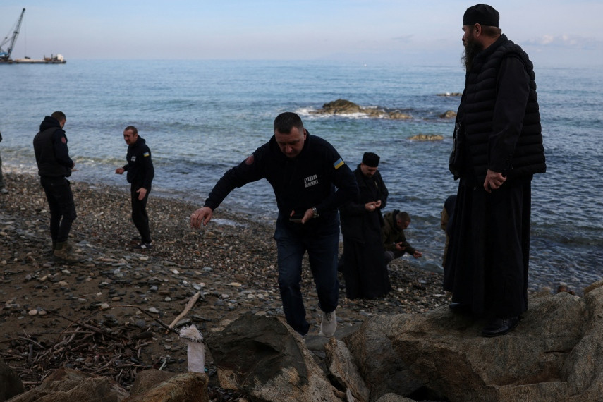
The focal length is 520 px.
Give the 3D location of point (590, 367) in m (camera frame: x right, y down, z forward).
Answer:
(2.27, 1.31, 4.01)

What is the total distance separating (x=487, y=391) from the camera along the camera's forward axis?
4291 mm

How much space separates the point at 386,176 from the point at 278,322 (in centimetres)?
1797

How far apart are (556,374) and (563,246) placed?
10.5m

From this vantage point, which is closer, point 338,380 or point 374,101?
point 338,380

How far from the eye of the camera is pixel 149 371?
452 centimetres

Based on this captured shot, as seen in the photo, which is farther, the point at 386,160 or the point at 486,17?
the point at 386,160

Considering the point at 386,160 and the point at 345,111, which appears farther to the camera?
the point at 345,111

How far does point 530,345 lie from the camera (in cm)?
444

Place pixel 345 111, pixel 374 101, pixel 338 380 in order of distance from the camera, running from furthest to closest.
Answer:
pixel 374 101 → pixel 345 111 → pixel 338 380

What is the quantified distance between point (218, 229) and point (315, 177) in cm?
899

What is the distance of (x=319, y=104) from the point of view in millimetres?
58390

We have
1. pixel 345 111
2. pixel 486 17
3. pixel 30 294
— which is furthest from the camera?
pixel 345 111

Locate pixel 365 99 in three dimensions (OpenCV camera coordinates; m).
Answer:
(7.92, -12.46, 63.28)

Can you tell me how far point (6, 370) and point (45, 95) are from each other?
74649mm

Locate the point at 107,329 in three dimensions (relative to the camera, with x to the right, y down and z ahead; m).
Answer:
(-2.25, 1.48, 6.51)

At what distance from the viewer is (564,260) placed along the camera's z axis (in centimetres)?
1254

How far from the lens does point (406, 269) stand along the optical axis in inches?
458

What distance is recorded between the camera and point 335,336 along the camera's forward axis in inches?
256

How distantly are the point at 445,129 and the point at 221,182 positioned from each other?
109 feet

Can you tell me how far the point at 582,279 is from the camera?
11.4 metres

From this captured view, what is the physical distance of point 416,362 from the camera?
194 inches

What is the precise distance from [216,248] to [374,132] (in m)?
25.0
